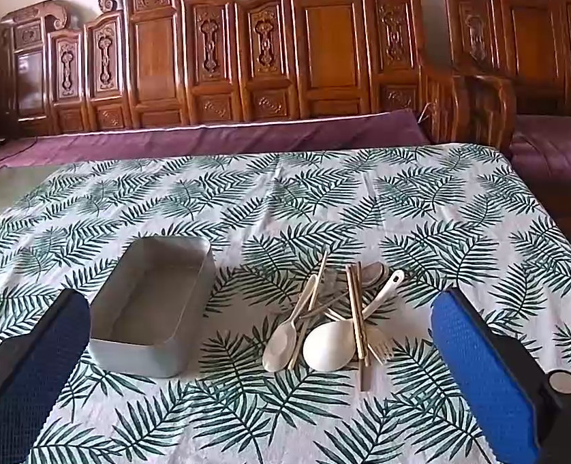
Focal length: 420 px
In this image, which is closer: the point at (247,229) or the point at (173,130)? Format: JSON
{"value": "point at (247,229)"}
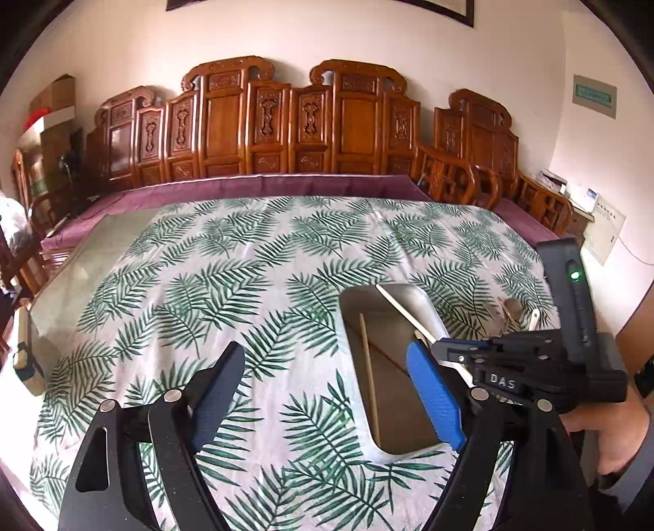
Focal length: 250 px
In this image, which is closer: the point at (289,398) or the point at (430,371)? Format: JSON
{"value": "point at (430,371)"}
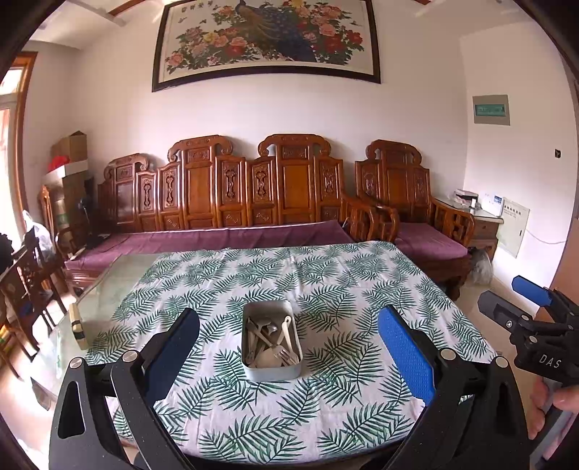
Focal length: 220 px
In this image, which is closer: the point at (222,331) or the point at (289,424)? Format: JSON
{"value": "point at (289,424)"}
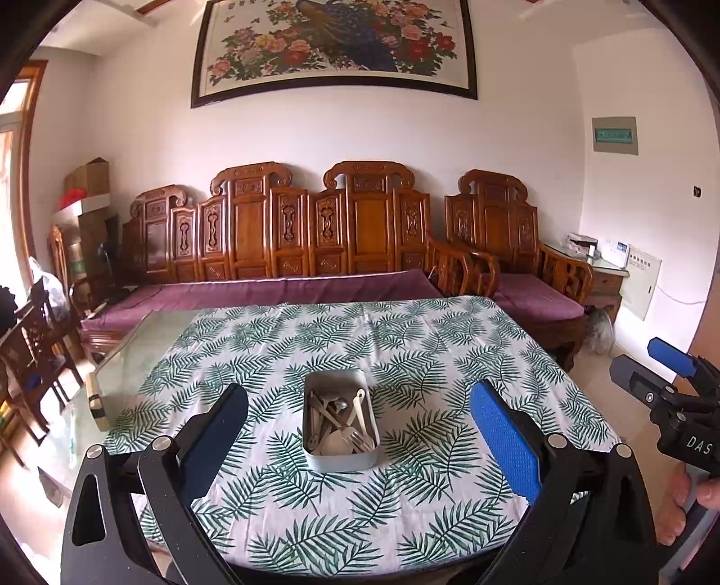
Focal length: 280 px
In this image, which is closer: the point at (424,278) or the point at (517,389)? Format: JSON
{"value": "point at (517,389)"}
